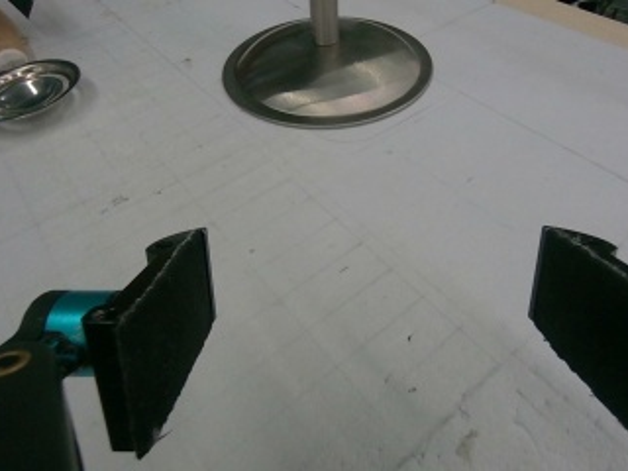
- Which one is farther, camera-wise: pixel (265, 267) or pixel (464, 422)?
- pixel (265, 267)
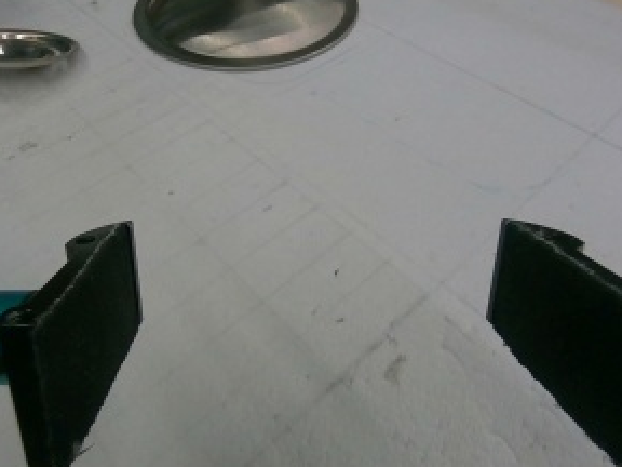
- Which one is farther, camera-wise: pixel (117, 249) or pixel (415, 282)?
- pixel (415, 282)
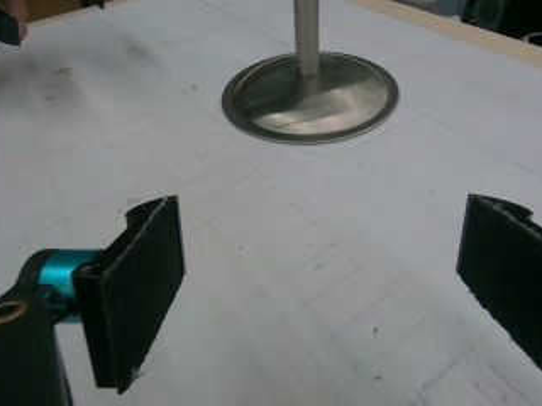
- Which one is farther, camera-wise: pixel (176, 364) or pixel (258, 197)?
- pixel (258, 197)
